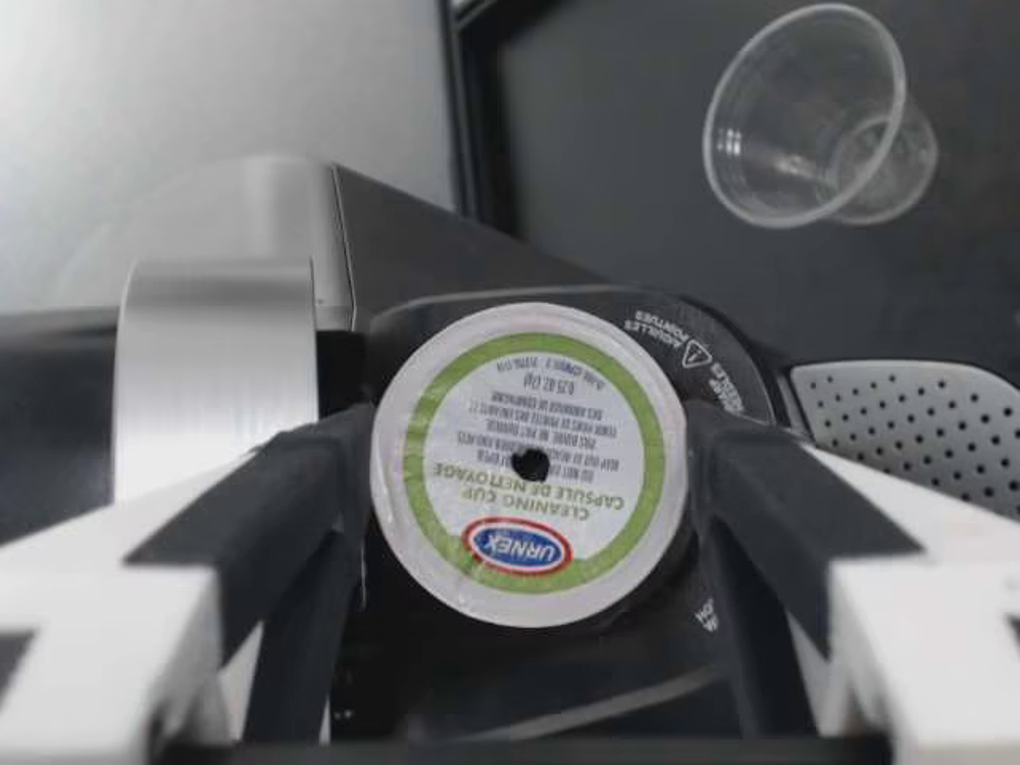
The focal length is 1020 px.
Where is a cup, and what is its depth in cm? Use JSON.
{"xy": [816, 131], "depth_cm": 47.2}
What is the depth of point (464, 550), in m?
0.131
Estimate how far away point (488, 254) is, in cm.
31.8
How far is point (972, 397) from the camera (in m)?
0.381
